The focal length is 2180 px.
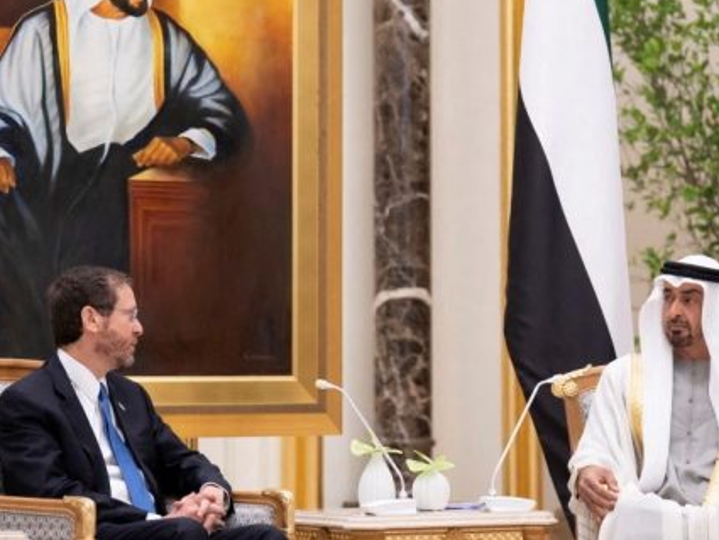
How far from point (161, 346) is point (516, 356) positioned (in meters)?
2.45

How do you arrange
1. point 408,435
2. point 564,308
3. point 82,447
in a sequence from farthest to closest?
1. point 408,435
2. point 564,308
3. point 82,447

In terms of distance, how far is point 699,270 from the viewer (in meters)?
5.78

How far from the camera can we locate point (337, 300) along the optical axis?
8.81 metres

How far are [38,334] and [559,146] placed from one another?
236cm

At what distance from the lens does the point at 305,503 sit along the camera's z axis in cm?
1128

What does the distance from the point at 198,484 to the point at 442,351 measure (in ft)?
19.6

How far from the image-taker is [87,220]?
8.73 meters

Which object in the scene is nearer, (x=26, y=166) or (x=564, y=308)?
(x=564, y=308)

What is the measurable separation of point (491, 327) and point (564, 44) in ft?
15.3

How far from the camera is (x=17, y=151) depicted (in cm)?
839

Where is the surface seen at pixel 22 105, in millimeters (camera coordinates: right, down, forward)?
(-1307, -637, 8477)

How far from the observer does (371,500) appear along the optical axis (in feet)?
19.2

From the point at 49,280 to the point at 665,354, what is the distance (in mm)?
3218

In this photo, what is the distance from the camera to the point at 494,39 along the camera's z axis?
37.6 feet

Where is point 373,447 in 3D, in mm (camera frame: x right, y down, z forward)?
(37, 483, 5932)

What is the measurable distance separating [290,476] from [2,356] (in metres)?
3.29

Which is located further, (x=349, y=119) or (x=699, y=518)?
(x=349, y=119)

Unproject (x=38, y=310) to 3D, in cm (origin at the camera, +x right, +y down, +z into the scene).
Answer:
(-122, 15, 827)

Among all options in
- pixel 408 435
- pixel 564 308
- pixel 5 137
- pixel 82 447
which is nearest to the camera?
pixel 82 447

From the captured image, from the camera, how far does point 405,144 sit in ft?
36.9

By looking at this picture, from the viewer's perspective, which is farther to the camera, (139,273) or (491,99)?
(491,99)

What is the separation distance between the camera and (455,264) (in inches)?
454
